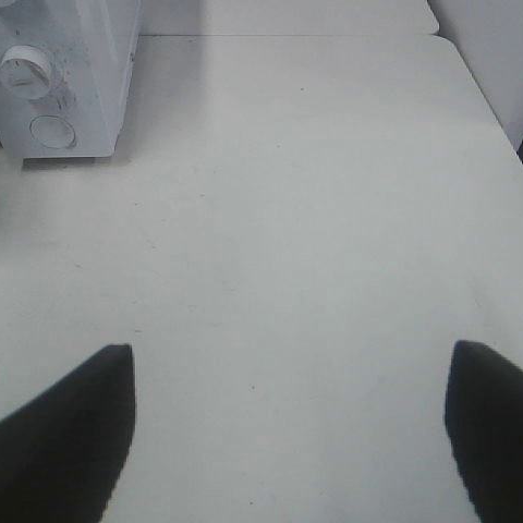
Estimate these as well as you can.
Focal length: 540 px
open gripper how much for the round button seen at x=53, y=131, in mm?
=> approximately 36 millimeters
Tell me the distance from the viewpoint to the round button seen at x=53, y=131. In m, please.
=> approximately 0.473 meters
